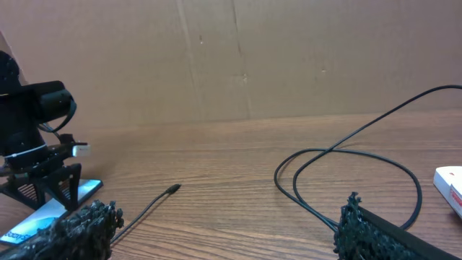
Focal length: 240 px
**Question:** Please say distance from gripper finger tip until the white adapter near x=448, y=174.
[A] 17 cm [B] 12 cm [C] 36 cm [D] 25 cm
**Answer:** C

